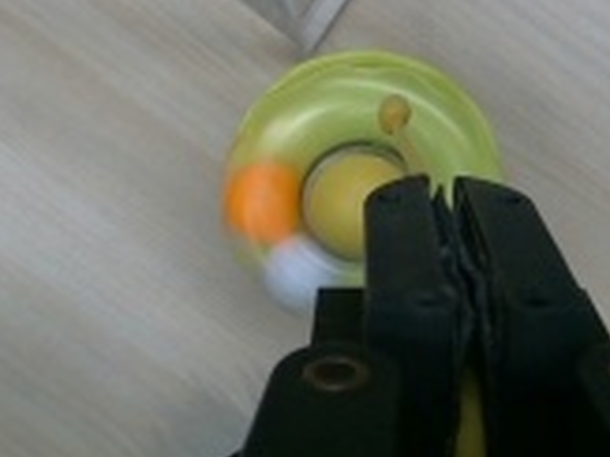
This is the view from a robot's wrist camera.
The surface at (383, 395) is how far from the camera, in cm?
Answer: ~7.1 centimeters
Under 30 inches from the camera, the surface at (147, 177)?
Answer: Yes
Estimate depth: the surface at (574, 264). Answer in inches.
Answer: ~12.9 inches
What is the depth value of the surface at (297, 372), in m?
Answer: ~0.076 meters
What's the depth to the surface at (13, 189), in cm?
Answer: ~33.4 centimeters
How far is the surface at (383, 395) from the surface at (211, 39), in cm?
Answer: ~27.2 centimeters
